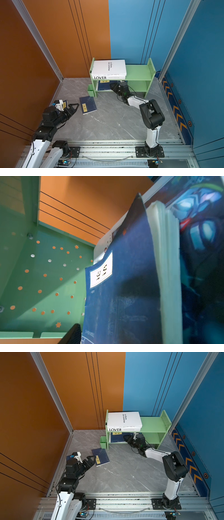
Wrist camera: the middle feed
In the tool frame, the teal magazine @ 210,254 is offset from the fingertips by 2.7 inches to the right, 2.3 inches up and 0.4 inches forward.
